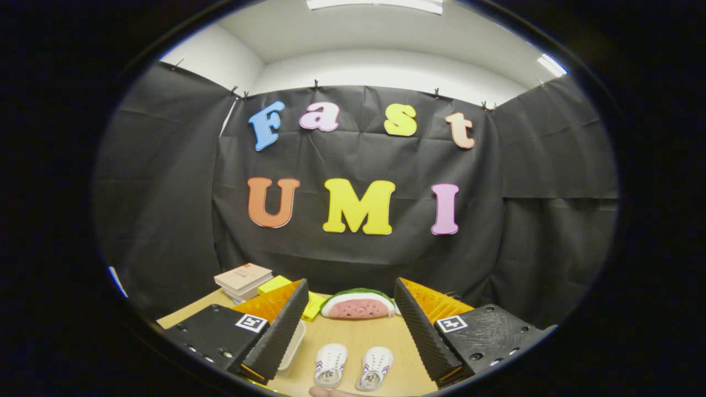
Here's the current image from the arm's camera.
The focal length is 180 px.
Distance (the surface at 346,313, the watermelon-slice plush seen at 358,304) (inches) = 2.5
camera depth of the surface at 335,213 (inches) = 34.3
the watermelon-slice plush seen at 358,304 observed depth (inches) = 21.6
